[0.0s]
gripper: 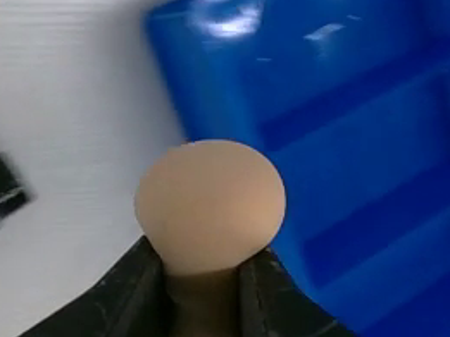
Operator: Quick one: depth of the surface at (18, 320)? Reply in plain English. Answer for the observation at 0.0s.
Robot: It's about 359 millimetres away.
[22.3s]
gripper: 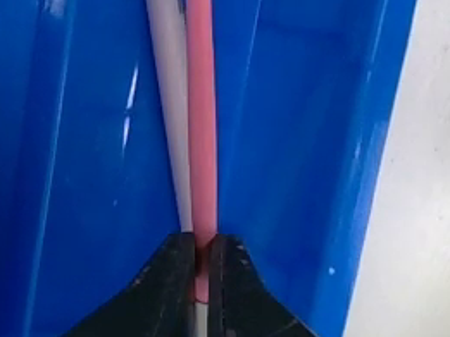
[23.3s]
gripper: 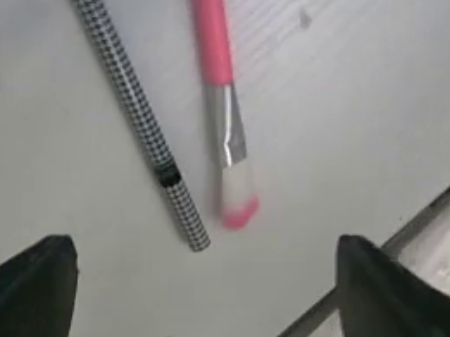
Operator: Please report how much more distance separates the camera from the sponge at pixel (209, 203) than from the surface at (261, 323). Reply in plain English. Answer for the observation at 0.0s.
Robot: The gap is 35 millimetres.
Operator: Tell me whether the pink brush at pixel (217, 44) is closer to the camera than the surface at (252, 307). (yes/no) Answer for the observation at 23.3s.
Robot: Yes.
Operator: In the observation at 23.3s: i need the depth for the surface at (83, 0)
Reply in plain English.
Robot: Close to 235 millimetres.
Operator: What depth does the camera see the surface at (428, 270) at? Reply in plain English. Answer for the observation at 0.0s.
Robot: The surface at (428, 270) sits about 472 millimetres away.
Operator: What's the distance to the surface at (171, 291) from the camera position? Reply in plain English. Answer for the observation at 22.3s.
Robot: Its depth is about 107 millimetres.
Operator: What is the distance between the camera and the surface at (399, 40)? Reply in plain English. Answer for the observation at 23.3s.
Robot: About 281 millimetres.
